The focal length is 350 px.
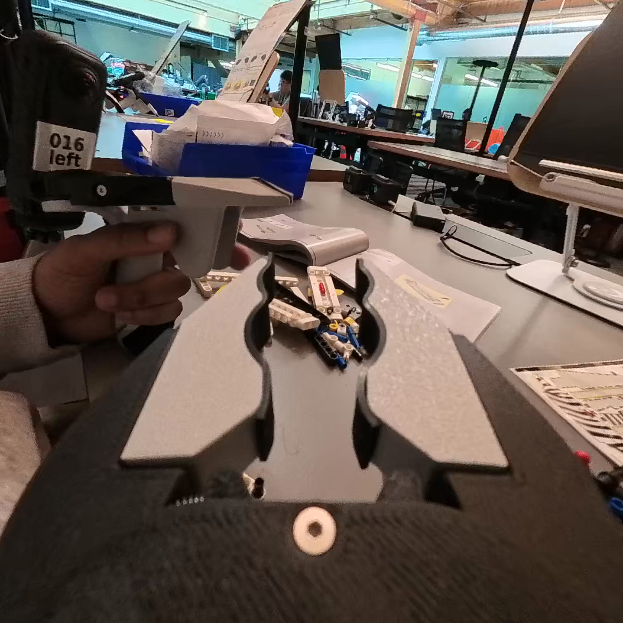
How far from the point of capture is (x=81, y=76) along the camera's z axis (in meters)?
0.21

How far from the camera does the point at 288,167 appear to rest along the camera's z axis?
0.65 meters

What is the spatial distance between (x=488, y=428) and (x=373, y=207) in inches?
29.02

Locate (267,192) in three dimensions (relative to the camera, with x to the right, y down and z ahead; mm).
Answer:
(-24, -69, 194)

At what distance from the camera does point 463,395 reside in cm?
7.6

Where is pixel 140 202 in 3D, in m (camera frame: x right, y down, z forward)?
(-0.094, -0.062, 0.189)

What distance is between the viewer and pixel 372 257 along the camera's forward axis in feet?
1.49

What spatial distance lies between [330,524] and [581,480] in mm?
45

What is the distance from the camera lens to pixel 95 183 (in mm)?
181

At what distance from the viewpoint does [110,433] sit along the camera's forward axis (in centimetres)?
7.0

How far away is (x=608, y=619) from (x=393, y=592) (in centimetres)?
2.8

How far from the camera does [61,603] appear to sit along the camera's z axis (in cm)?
4.6

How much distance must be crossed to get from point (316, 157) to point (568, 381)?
1.01 m

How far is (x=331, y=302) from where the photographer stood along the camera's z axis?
34.4cm

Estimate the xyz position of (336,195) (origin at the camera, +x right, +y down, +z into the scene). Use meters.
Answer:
(0.060, -0.280, 0.802)

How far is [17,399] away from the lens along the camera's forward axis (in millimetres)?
206

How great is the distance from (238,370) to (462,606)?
2.21 inches
